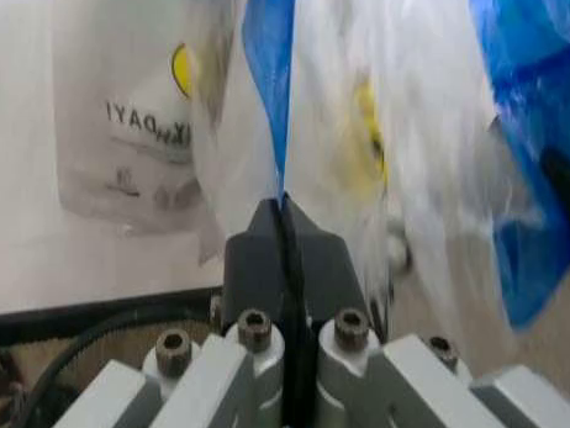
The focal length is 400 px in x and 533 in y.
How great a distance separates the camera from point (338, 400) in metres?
0.091

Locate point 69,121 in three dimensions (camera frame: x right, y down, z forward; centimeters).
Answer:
(-20.5, -6.7, 36.5)

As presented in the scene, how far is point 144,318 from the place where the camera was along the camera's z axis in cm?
60.3

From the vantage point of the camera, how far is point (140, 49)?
35.5 cm

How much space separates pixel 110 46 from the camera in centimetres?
34.3

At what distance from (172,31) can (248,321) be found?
31.6cm

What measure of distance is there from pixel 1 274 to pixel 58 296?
0.075 m

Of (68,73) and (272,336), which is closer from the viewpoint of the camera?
(272,336)

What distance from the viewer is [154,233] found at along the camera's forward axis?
465 mm

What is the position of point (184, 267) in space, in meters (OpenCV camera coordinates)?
(-0.150, 0.059, 0.591)

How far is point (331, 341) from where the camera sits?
91mm

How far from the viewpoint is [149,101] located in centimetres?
38.4

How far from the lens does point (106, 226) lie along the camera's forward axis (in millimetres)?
441

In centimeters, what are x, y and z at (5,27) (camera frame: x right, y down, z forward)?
(-23.6, -11.9, 31.8)

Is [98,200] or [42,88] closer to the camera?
[42,88]

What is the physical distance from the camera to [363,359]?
3.48 inches

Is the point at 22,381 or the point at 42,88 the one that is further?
the point at 22,381

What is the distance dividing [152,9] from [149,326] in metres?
0.397

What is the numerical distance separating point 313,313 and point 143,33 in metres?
0.317

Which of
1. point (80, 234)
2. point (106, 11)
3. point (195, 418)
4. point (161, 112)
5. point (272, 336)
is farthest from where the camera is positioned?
point (80, 234)

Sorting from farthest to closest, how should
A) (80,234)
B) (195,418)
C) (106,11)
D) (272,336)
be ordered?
1. (80,234)
2. (106,11)
3. (272,336)
4. (195,418)

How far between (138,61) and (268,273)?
30.8 cm

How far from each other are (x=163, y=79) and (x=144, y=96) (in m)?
0.023
